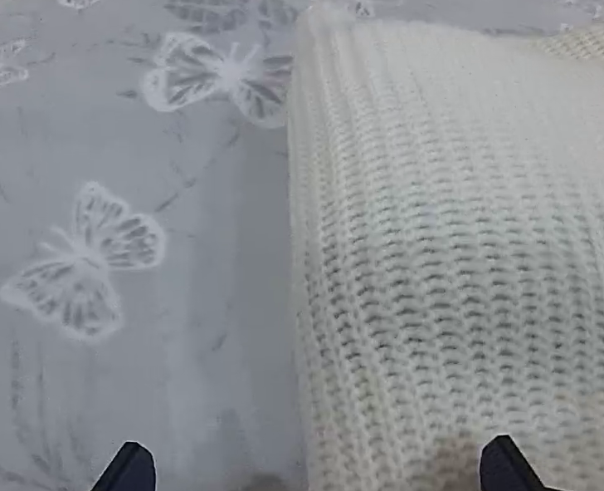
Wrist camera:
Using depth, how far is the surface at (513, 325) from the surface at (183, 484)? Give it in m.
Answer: Best guess: 0.113 m.
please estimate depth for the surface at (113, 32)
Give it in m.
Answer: I'd estimate 0.318 m.
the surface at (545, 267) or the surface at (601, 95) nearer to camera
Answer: It looks like the surface at (545, 267) is nearer.
